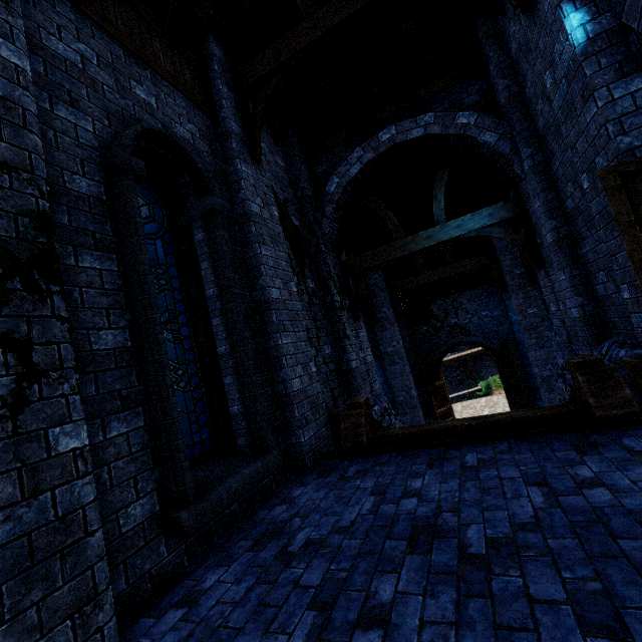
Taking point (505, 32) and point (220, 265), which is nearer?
point (220, 265)

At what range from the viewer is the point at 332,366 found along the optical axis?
7.20 metres

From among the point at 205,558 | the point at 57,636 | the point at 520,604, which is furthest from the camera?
the point at 205,558

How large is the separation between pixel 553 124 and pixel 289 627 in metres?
7.25

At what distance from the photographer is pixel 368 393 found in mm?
8023

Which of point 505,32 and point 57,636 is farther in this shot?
point 505,32

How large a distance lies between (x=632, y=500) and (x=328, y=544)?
2.33 metres

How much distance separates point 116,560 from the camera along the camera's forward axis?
2.47 metres

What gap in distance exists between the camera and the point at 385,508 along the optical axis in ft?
10.2

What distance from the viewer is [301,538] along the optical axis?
295 cm

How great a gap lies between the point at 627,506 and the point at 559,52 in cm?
483

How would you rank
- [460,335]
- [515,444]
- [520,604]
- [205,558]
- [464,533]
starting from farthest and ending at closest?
[460,335]
[515,444]
[205,558]
[464,533]
[520,604]

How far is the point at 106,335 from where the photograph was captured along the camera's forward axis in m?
2.86

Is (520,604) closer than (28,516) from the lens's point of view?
Yes

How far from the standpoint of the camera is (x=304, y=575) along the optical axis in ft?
7.94

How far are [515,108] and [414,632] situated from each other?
8.04 metres

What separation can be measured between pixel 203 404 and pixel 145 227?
95.1 inches

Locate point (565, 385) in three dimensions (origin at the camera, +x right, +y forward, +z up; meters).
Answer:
(5.09, 6.70, -1.35)

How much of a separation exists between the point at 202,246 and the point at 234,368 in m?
1.72

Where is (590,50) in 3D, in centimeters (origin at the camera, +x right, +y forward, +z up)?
(287, 342, 288)

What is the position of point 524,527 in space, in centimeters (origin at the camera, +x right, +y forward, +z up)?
(148, 235, -151)

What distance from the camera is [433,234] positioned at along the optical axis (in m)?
7.84

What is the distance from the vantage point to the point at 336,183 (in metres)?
7.91
